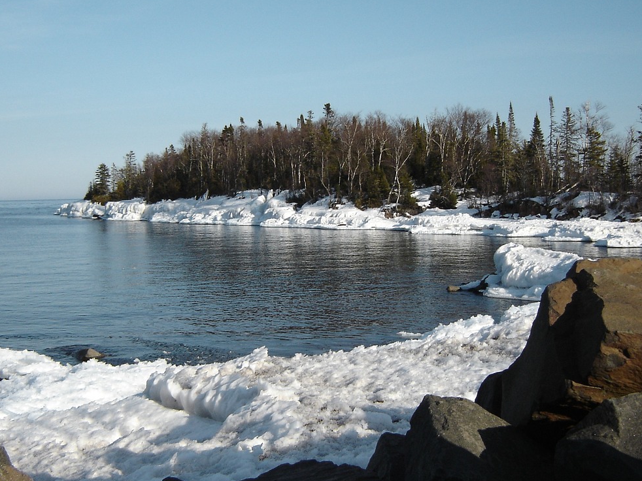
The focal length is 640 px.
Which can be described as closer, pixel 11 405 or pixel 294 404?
pixel 294 404

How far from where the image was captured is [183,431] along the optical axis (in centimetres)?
983

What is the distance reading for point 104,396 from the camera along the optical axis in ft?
42.5

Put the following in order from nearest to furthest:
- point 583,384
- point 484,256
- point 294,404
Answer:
point 583,384 → point 294,404 → point 484,256

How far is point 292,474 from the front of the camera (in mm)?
6493

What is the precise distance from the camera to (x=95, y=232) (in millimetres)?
74024

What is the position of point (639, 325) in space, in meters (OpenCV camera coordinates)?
(2.56, 0.69, 5.23)

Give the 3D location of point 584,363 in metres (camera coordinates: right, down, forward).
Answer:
(2.18, 1.02, 5.35)

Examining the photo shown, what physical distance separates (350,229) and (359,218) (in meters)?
4.34

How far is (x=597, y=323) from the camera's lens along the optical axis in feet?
17.8

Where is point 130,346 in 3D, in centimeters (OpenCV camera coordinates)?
(-583, 325, 1905)

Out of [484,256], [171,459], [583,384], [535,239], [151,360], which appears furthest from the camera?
[535,239]

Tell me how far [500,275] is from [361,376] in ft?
63.9

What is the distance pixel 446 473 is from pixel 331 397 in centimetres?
578

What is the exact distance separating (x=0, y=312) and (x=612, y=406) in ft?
80.4

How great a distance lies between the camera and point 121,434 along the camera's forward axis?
9.86 meters

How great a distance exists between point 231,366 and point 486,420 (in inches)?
306

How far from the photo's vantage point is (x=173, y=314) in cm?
2409

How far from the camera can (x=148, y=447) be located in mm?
9076

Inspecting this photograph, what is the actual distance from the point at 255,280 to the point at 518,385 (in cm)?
2719

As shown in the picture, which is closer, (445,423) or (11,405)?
(445,423)

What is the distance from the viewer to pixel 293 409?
32.0ft

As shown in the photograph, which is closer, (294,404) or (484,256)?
(294,404)
